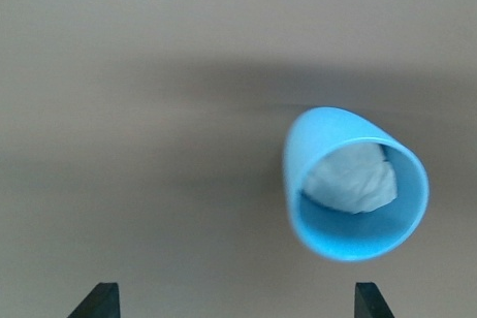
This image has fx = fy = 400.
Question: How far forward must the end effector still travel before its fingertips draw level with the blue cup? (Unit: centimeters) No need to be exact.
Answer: About 8 cm along the axis.

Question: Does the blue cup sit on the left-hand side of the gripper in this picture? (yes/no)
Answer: No

